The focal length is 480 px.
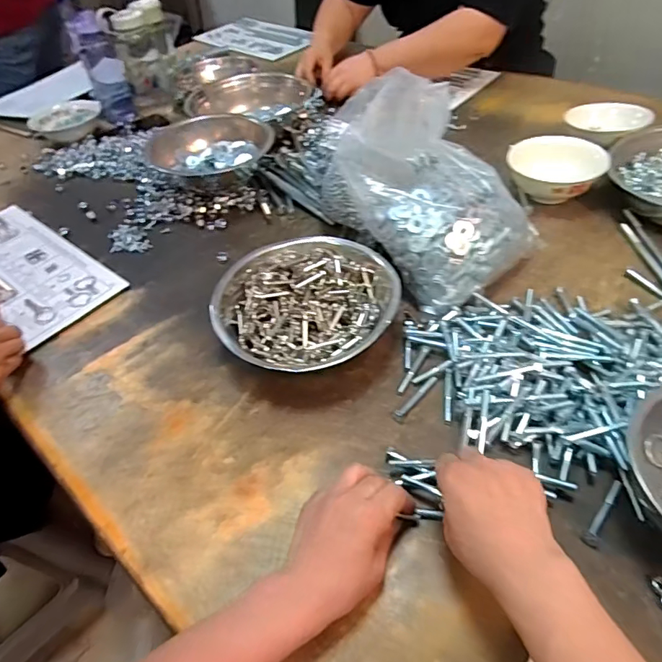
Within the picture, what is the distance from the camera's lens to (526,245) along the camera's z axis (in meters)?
0.652

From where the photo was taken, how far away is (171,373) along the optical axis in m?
0.581

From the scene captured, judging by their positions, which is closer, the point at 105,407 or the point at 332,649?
the point at 332,649

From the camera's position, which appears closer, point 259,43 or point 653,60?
point 259,43

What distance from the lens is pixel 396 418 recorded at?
51.1 centimetres

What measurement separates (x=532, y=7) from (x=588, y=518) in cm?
132.7

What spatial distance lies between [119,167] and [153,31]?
37.7 cm

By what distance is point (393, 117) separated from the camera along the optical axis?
2.020 feet

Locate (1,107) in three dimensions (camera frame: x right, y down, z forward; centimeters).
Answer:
(-93.4, -63.2, 134.4)

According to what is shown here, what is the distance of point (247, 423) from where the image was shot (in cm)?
52.0

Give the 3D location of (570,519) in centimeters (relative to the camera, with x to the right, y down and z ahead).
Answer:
(21.4, 16.9, 43.0)

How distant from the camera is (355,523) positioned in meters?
0.368

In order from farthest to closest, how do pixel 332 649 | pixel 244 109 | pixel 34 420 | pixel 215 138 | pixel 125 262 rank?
pixel 244 109, pixel 215 138, pixel 125 262, pixel 34 420, pixel 332 649

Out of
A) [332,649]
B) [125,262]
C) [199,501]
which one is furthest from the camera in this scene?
[125,262]

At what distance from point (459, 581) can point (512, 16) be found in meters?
1.365

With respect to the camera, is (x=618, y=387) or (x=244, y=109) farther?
(x=244, y=109)

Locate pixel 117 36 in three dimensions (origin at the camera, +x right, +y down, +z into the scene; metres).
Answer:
(-0.478, -0.661, 1.069)

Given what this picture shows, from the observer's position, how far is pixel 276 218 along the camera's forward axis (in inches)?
31.42

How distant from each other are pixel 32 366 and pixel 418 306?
498mm

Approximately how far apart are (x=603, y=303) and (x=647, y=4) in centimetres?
164.2

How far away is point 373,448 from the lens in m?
0.492

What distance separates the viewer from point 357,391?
1.780ft

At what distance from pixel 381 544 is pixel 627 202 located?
660 millimetres
